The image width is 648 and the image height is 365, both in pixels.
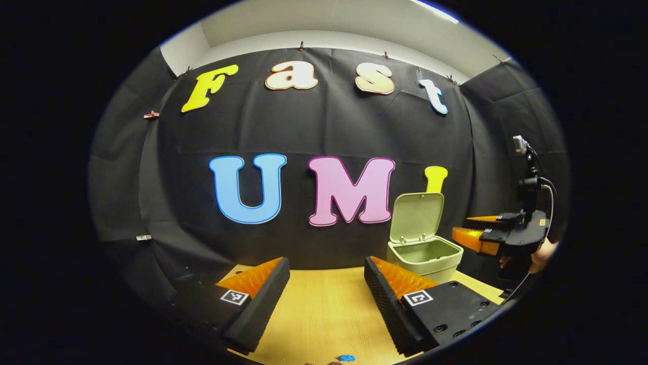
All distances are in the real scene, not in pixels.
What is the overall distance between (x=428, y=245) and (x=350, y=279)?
378mm

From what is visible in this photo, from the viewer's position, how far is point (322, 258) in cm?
68.5

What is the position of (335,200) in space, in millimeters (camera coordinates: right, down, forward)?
(42, 58, 630)

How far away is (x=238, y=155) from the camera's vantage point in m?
0.57

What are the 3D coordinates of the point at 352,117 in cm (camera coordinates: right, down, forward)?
(11.2, -31.7, 58.6)

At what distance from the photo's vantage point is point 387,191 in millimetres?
630

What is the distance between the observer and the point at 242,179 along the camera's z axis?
58.5 cm

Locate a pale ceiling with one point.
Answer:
[324, 23]

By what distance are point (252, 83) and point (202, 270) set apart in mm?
1112

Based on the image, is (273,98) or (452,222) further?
(452,222)

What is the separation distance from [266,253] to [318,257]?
24.6 centimetres

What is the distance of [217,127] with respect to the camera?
0.55 m

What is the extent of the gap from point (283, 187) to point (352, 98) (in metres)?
0.50

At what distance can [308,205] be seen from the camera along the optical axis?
62.8cm

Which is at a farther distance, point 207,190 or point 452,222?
point 452,222

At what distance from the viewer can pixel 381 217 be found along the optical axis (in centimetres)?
64.4

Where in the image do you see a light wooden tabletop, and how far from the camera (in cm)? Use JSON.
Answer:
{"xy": [324, 309], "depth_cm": 41.4}

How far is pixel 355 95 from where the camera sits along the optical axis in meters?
0.57
